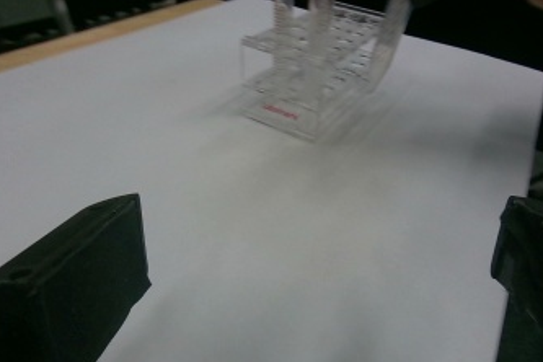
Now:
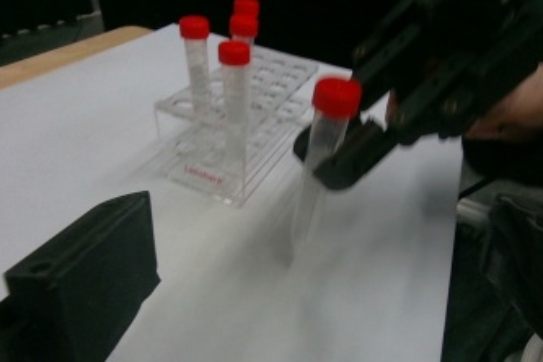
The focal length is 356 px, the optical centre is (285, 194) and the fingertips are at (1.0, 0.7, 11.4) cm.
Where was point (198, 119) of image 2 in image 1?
[279, 57]
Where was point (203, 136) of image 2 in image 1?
[283, 71]
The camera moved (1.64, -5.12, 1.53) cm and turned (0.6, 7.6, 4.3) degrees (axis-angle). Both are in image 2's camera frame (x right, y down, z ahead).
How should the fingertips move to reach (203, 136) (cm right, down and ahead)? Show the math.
Match in image 1: (283, 71)
Lens distortion: small
Without the rotation = (283, 71) rotated by (-0.6, -7.6, -4.3) degrees = (226, 76)
Shift in y = 76 − 136 = -60 px
Pixels from centre = 76 − 194 = -118 px
Depth = (focal length × move down − pixels from centre × move ahead) / shift = (356 × (-5.12) − (-118) × 1.53) / (-60) = (-1822.72 − (-180.54)) / (-60) = -1642.18 / (-60) = 27.4 cm
Right of the camera = (x − centre x) × depth / focal length = (203 − 285) × 27.4 / 356 = -6.3 cm
Down from the camera = (y − centre y) × depth / focal length = (136 − 194) × 27.4 / 356 = -4.5 cm
From the fingertips = (right, down, depth) − fingertips = (-6.3, -4.5, 27.4) − (1.0, 0.7, 11.4) = (-7.3, -5.2, 16.0) cm
Between the fingers? no
